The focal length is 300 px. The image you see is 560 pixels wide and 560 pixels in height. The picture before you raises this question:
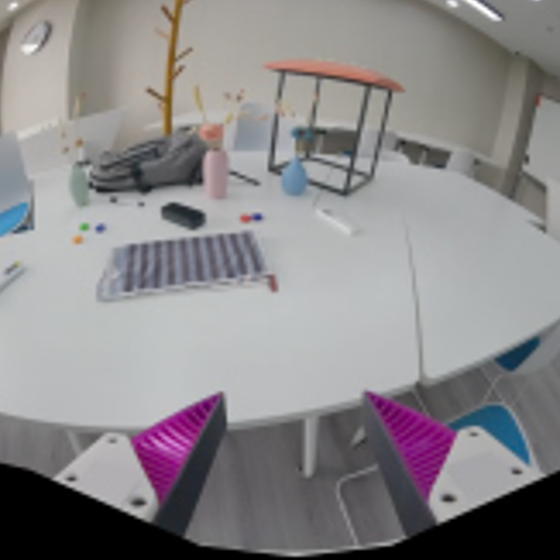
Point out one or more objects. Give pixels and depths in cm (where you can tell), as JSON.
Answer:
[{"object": "wooden coat tree", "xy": [173, 39]}, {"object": "white table", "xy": [324, 307], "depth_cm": 55.1}, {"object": "pink bottle", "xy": [214, 163], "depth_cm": 82.8}]

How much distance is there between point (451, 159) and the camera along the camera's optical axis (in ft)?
9.107

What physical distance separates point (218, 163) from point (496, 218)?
1.272 metres

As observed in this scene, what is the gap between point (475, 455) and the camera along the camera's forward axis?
0.074m

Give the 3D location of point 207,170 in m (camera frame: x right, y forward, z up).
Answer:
(-0.219, 0.844, 0.329)

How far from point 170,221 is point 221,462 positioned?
0.891 meters

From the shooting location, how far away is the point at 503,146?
318.8 centimetres

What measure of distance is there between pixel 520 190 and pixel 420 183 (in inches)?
145.52

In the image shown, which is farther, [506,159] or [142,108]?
[506,159]

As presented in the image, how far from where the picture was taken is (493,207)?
1.290m

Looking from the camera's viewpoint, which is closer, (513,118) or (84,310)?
(84,310)

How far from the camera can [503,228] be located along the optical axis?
3.495 ft

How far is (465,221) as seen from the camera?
1.020 meters

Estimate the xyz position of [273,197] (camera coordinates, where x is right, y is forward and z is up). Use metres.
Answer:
(-0.024, 0.947, 0.266)

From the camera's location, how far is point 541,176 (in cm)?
278.2

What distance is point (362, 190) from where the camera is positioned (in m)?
1.106

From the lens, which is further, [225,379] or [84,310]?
[84,310]

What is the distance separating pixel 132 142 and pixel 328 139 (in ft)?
6.634
